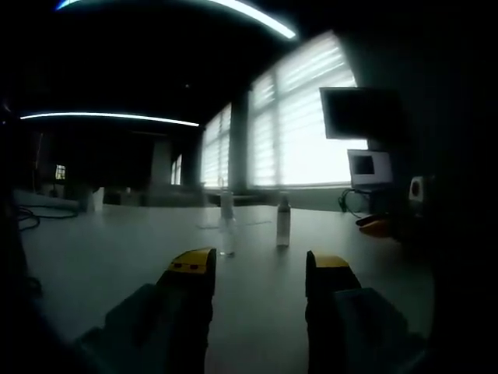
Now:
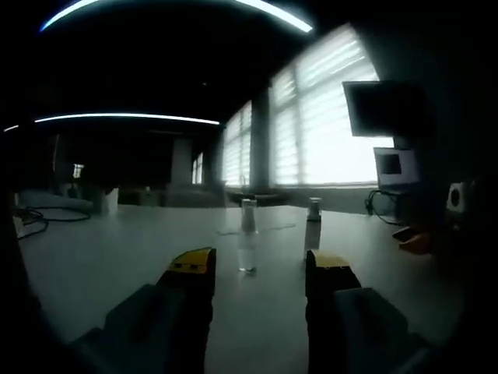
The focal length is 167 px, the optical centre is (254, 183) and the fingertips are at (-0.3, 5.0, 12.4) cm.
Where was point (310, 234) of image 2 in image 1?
[281, 224]
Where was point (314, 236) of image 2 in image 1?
[285, 226]
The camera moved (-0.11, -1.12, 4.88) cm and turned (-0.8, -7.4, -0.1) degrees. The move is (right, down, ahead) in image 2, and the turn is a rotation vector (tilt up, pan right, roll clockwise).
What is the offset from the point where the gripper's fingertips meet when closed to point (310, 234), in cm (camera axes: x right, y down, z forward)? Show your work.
Same point in image 1: (281, 224)
Lens distortion: too large to triangulate
Estimated depth ~ 28.8 cm
Right of the camera ~ 10.4 cm
Down from the camera ~ 9.4 cm
Offset = (right, down, depth) - fingertips = (10.4, 9.4, 28.8) - (-0.3, 5.0, 12.4) = (10.7, 4.4, 16.4) cm
Is that point where the fingertips would close? no
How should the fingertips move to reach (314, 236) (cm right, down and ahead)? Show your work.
Same point in image 1: (285, 226)
Lens distortion: too large to triangulate
Estimated depth ~ 28.4 cm
Right of the camera ~ 11.2 cm
Down from the camera ~ 9.9 cm
Offset = (right, down, depth) - fingertips = (11.2, 9.9, 28.4) - (-0.3, 5.0, 12.4) = (11.5, 4.9, 16.0) cm
Is that point where the fingertips would close? no
